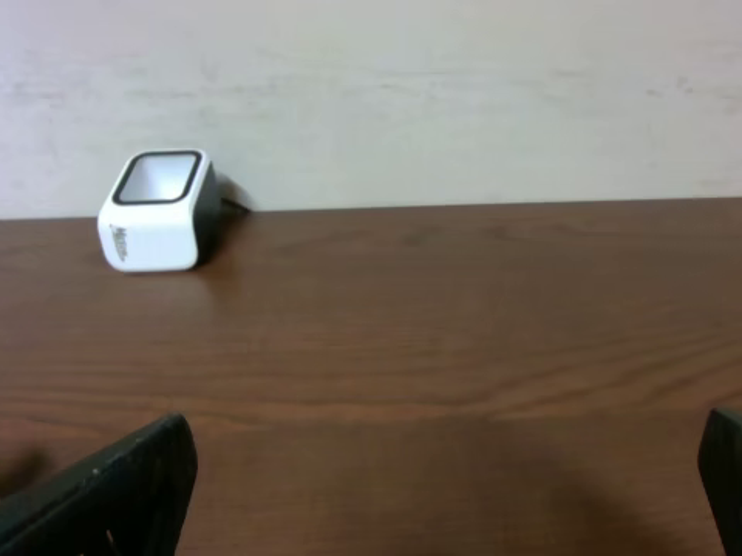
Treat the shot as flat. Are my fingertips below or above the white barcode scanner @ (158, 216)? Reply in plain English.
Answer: The fingertips appear below the white barcode scanner @ (158, 216) in the shot.
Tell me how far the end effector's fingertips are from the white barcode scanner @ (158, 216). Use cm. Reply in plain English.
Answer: It's 44.9 centimeters.
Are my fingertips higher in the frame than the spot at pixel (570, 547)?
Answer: Yes.
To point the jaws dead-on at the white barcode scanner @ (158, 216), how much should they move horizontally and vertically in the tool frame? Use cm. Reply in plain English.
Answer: It's 25.9 centimeters left and 6.8 centimeters down.
